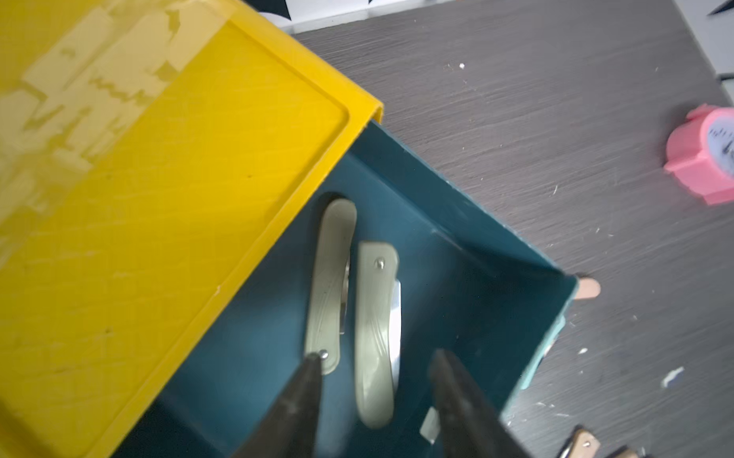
1. Tell me whether the teal drawer at (481, 277) is closer to the camera than pixel (233, 177).
no
2. Tell me whether pixel (162, 334) is closer to the camera than pixel (328, 326).
yes
3. Tell me whether pixel (75, 212) is closer to the camera than pixel (398, 419).
yes
